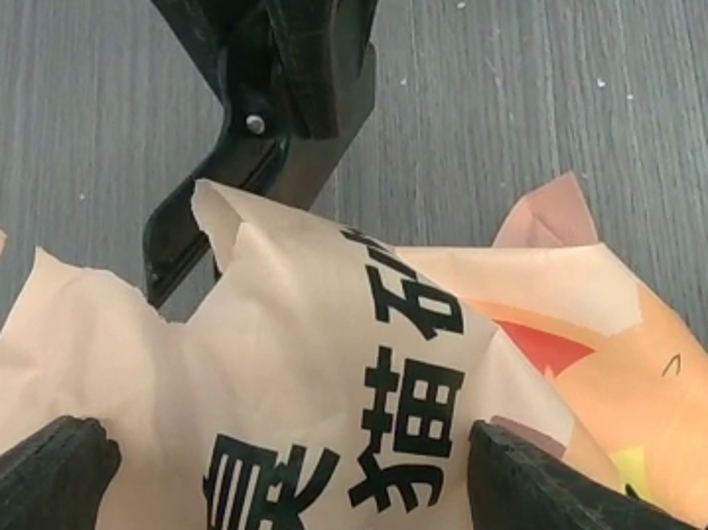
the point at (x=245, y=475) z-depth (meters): 0.122
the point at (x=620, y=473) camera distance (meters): 0.162
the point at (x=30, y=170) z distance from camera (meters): 0.398
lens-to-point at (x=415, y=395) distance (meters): 0.136
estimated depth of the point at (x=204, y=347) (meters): 0.127
